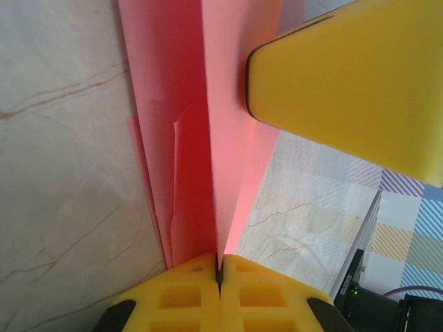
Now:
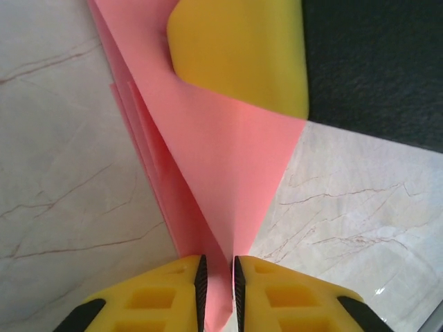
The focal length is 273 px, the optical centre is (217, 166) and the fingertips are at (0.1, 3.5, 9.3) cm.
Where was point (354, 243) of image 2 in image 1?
[290, 251]
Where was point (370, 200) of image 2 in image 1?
[302, 213]
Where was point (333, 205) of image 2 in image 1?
[281, 221]
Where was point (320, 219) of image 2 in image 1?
[273, 235]
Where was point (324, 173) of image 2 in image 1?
[278, 194]
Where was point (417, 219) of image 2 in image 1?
[325, 224]
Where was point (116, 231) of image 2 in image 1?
[120, 279]
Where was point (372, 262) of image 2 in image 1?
[299, 265]
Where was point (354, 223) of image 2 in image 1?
[292, 234]
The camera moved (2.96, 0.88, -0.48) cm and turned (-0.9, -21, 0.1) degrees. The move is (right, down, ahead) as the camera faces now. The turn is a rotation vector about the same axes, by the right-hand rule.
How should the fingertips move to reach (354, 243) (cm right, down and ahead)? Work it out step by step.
Same point in image 1: (290, 251)
Lens distortion: small
With the camera's turn undone = (290, 251) rotated by (0.9, 21, -0.1) degrees = (415, 262)
Disparity in x = 415 - 354 = 61 px
Pixels from centre = 415 - 217 = 198 px
Depth = (focal length × move right - pixels from centre × move ahead) / disparity = (273 × 2.96 - 198 × (-0.48)) / 61 = (808.08 - (-95.04)) / 61 = 903.12 / 61 = 14.8 cm
Right of the camera = (x - centre x) × depth / focal length = (354 - 217) × 14.8 / 273 = 7.4 cm
Down from the camera = (y - centre y) × depth / focal length = (243 - 166) × 14.8 / 273 = 4.2 cm
Offset = (right, down, depth) - fingertips = (7.4, 4.2, 14.8) - (0.1, 3.5, 9.3) = (7.3, 0.7, 5.5) cm
Is that point where the fingertips would close? no
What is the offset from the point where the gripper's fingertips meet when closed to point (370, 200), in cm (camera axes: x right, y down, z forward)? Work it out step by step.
Same point in image 1: (302, 213)
Lens distortion: small
With the camera's turn undone = (302, 213) rotated by (0.9, 21, -0.1) degrees = (432, 218)
Disparity in x = 432 - 370 = 62 px
Pixels from centre = 432 - 217 = 215 px
Depth = (focal length × move right - pixels from centre × move ahead) / disparity = (273 × 2.96 - 215 × (-0.48)) / 62 = (808.08 - (-103.2)) / 62 = 911.28 / 62 = 14.7 cm
Right of the camera = (x - centre x) × depth / focal length = (370 - 217) × 14.7 / 273 = 8.2 cm
Down from the camera = (y - centre y) × depth / focal length = (200 - 166) × 14.7 / 273 = 1.8 cm
Offset = (right, down, depth) - fingertips = (8.2, 1.8, 14.7) - (0.1, 3.5, 9.3) = (8.1, -1.7, 5.4) cm
Is that point where the fingertips would close? no
